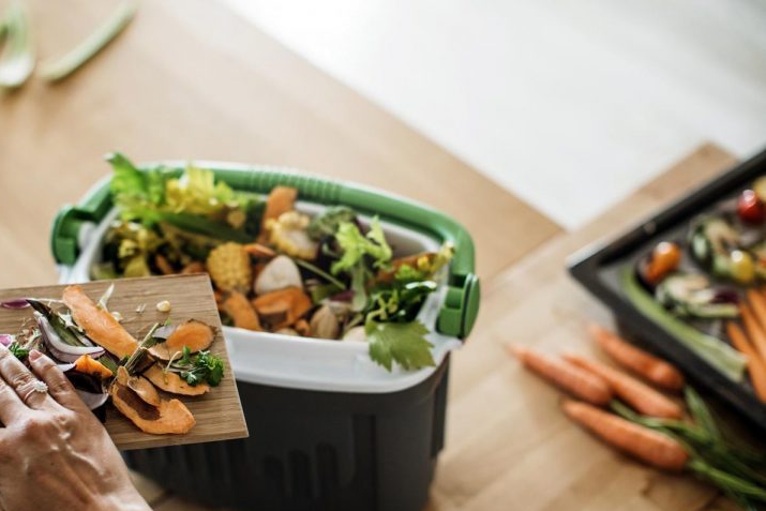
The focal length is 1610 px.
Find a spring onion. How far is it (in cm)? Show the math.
Location: (686, 331)
Edge pixels: (621, 283), (742, 374)
Span in pixels = sqrt((742 - 621)^2 + (374 - 283)^2) = 151 px
True span ≈ 13.6 cm
Distance from the camera = focal length * true span / span in pixels = 1610 * 13.6 / 151 = 145.0 cm
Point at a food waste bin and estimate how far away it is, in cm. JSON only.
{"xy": [315, 384], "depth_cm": 115.9}
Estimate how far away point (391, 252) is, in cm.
122.0
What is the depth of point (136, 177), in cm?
124.9
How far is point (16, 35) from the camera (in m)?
1.812
